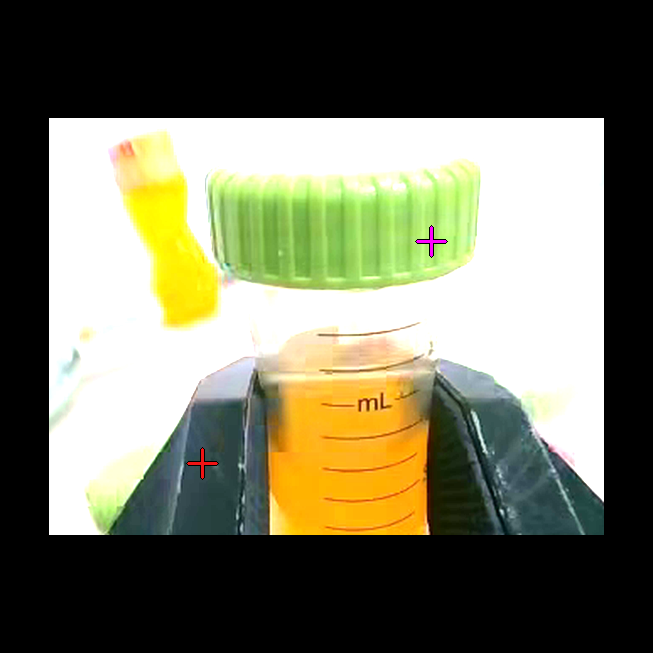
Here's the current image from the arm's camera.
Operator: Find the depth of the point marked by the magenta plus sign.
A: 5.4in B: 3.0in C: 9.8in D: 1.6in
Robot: B
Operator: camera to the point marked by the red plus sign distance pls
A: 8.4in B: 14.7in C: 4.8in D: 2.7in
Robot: D
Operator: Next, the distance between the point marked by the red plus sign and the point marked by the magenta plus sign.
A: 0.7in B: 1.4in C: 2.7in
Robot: B
